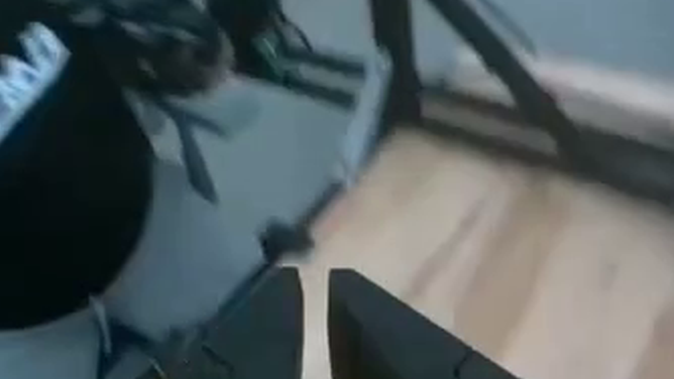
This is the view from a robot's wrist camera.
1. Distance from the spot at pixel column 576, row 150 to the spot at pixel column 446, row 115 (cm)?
~14.1 centimetres.
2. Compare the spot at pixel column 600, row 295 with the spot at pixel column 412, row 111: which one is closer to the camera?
The spot at pixel column 600, row 295.
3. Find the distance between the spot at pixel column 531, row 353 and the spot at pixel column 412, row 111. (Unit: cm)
~31.9 centimetres.
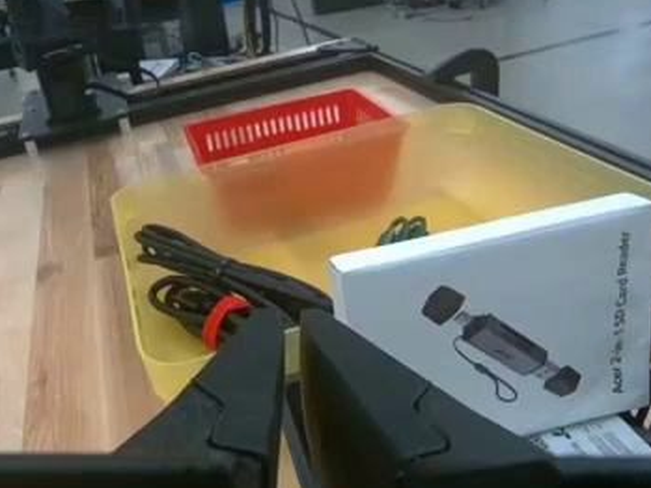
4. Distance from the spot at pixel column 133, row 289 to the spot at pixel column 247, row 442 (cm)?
~26.2 centimetres.
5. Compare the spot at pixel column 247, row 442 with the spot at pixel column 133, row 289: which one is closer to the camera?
The spot at pixel column 247, row 442.
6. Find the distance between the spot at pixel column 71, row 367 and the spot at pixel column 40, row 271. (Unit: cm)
~12.5 centimetres.
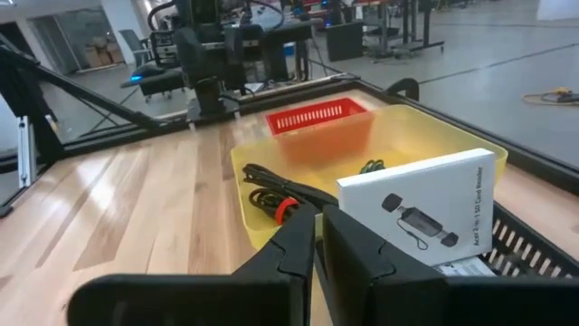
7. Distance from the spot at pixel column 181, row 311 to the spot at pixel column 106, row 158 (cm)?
~68.9 centimetres.
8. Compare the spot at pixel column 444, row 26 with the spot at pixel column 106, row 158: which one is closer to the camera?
The spot at pixel column 106, row 158.
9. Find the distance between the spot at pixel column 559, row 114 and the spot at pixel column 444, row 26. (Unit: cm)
~377.0 centimetres.
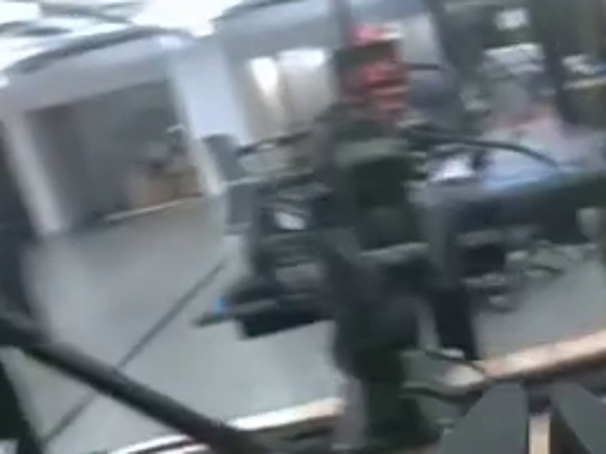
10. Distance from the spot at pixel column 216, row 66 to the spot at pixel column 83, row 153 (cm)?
~64.3 centimetres.
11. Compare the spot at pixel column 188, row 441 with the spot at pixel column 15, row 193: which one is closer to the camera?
The spot at pixel column 188, row 441.
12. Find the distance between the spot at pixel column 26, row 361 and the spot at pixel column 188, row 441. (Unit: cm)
~17.6 centimetres.
